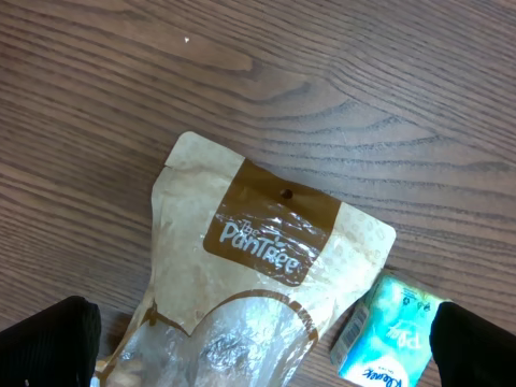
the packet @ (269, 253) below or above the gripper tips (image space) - Above.
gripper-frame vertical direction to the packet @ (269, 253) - Down.
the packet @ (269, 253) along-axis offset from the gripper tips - 4.3 inches.
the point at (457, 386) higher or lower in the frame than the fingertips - Lower.
